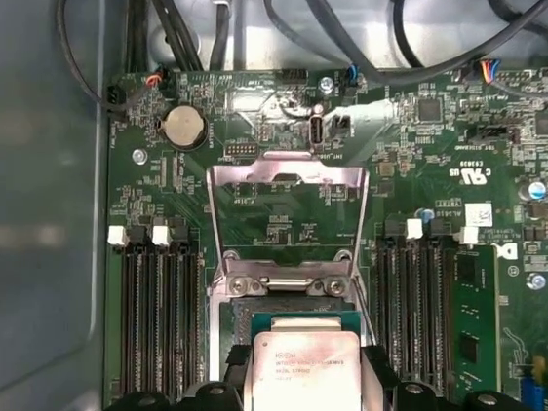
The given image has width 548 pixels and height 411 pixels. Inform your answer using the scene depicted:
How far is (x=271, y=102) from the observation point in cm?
19.6

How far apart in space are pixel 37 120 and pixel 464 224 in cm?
19.2

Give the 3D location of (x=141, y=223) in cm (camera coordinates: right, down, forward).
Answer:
(-6.6, 0.9, 19.4)

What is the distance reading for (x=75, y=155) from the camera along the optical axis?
17.5 centimetres

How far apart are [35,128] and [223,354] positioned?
0.415 ft

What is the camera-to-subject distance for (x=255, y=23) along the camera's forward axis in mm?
216

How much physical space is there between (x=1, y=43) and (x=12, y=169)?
4.2 cm

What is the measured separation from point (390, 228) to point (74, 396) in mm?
159

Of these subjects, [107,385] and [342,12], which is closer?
[107,385]

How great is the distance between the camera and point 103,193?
196mm

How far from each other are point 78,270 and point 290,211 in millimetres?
101

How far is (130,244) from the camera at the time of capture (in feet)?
0.602

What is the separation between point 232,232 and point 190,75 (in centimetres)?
8.3

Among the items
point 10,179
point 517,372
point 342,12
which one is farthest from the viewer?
point 342,12

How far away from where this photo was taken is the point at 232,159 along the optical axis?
0.195m

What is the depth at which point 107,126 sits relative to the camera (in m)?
0.199

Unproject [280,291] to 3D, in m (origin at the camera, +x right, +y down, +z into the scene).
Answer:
(0.003, 0.041, 0.184)

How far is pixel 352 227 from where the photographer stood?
0.621ft

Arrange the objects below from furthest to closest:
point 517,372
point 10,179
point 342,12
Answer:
point 342,12 → point 517,372 → point 10,179

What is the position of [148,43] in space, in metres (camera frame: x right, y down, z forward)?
(-0.070, -0.091, 0.220)

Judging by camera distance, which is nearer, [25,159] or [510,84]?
[25,159]

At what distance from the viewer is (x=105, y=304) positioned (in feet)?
0.627

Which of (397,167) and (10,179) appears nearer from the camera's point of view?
(10,179)
